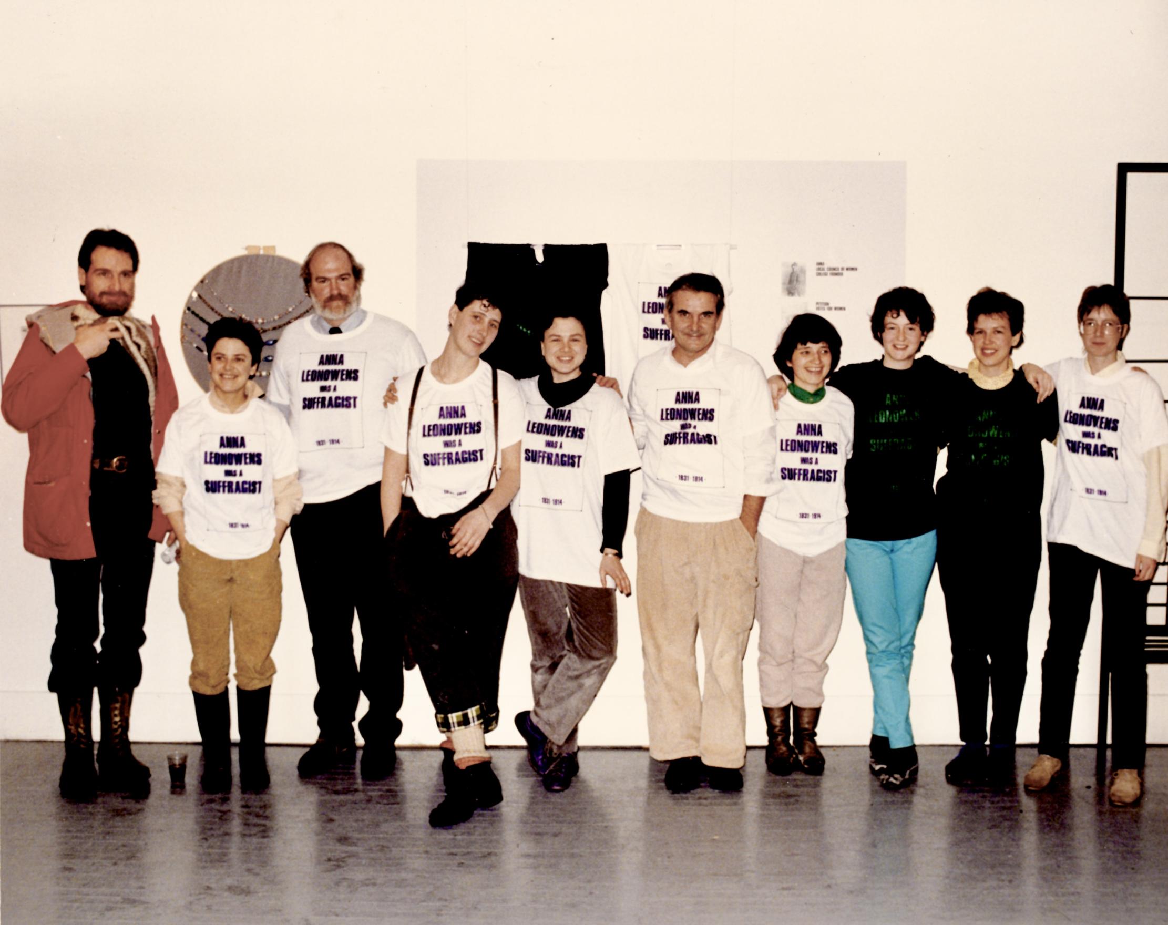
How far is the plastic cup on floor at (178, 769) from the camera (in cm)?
346.9
